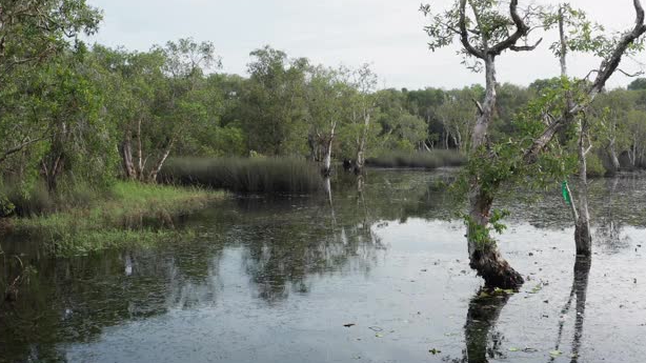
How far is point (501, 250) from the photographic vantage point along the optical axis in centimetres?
1522

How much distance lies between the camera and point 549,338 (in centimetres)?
883

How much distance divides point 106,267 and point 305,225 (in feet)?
23.7

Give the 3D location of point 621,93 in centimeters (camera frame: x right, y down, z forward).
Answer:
(2628, -779, 5479)

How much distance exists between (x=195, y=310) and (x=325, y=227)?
9.02m

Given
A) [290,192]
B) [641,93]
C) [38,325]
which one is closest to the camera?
[38,325]

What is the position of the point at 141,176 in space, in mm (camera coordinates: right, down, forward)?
(-8518, -248, 29278)

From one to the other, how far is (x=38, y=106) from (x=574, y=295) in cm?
1116

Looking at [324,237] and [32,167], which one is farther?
[324,237]

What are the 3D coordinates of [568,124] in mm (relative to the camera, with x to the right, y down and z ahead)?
(4465, -1033, 11309)

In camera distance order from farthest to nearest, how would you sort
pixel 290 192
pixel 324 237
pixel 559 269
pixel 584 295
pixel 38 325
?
pixel 290 192 → pixel 324 237 → pixel 559 269 → pixel 584 295 → pixel 38 325

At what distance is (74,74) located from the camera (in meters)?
14.0

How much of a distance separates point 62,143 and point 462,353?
1288cm

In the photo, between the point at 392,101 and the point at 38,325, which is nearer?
the point at 38,325

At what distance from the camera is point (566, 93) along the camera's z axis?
1059cm

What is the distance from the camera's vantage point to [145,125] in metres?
30.2

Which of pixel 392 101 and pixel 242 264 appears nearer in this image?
pixel 242 264

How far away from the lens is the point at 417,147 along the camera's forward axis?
260ft

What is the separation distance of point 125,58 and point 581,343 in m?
25.3

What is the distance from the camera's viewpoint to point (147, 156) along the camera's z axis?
31.4 meters

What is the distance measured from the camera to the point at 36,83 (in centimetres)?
1298

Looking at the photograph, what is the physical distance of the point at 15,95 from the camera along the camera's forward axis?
13.0 m

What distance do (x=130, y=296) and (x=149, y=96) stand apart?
58.8 ft
